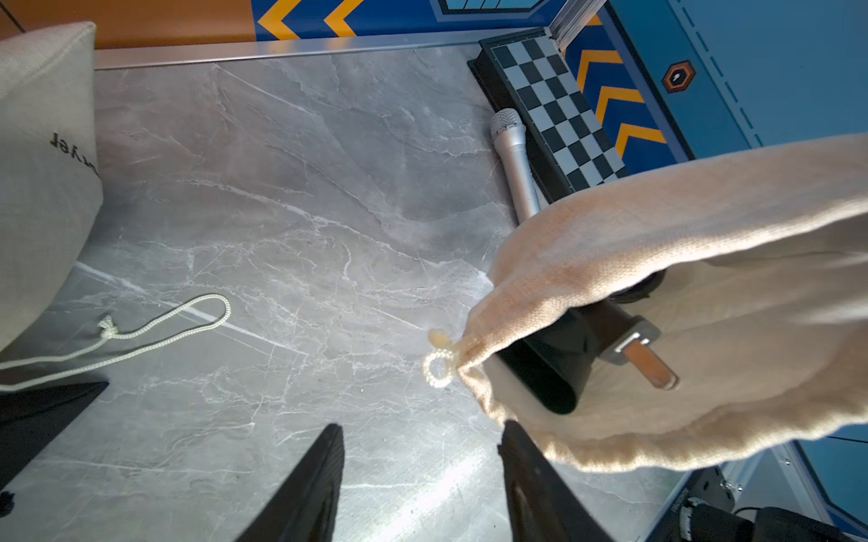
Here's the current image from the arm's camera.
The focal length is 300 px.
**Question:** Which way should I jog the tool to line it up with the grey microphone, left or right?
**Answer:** right

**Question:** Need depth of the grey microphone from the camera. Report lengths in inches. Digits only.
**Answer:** 16.7

